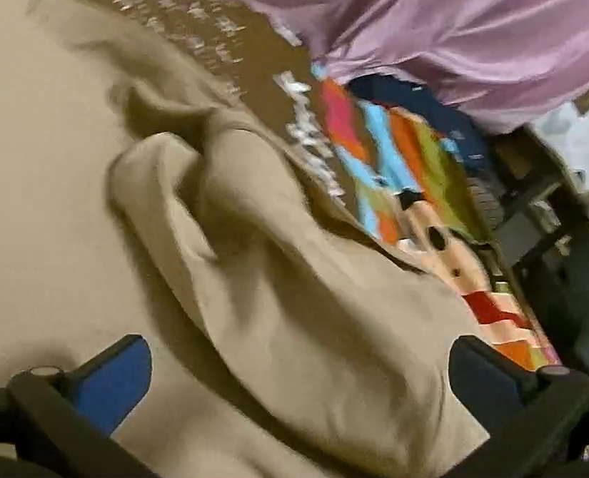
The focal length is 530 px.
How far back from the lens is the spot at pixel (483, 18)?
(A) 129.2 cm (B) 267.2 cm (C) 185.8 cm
(A) 129.2 cm
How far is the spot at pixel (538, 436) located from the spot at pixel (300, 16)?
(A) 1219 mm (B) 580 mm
(A) 1219 mm
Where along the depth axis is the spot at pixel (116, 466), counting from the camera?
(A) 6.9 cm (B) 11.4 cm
(A) 6.9 cm
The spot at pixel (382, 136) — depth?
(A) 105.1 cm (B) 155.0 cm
(A) 105.1 cm
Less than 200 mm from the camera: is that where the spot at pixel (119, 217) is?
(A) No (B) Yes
(A) No
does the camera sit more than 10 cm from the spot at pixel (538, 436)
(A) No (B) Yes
(A) No
